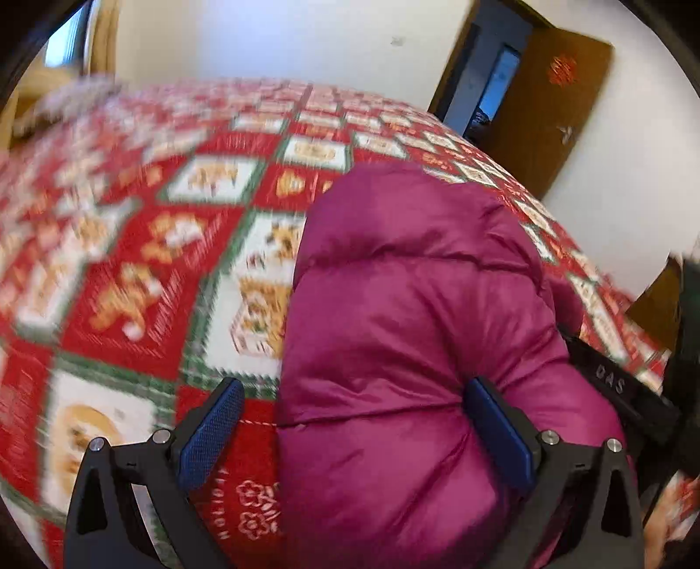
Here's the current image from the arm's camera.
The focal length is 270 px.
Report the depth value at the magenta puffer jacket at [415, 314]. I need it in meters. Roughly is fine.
0.10
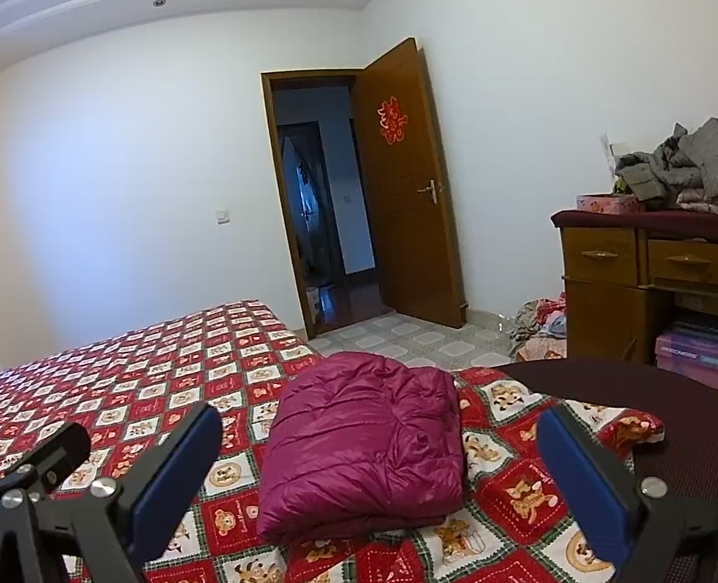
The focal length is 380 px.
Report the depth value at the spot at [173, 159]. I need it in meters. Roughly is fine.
2.30
